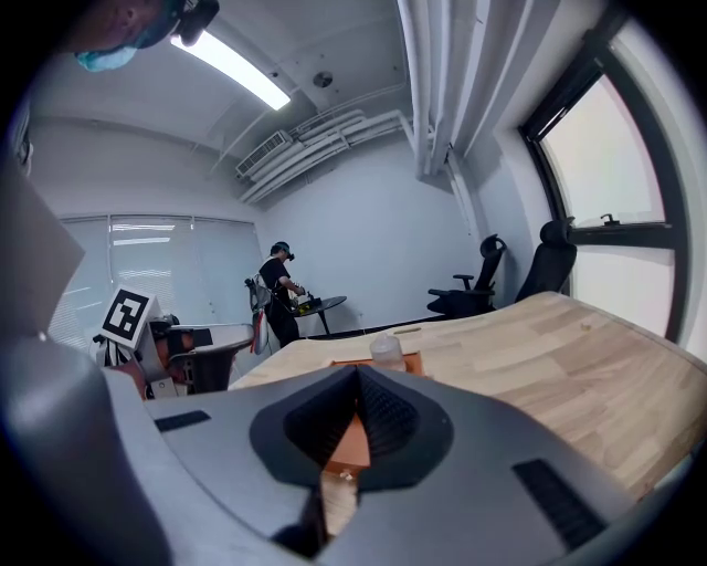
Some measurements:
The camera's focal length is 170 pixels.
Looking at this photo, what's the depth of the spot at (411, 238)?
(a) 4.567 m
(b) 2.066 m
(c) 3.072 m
b
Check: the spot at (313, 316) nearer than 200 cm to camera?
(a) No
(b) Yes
a
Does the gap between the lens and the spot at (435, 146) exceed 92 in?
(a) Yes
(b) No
b
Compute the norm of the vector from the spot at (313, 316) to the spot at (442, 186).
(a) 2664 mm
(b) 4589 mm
a
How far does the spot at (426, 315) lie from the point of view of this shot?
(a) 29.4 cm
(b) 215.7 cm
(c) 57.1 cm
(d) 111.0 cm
b
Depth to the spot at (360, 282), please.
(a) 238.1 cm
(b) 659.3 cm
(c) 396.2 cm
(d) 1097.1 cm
a
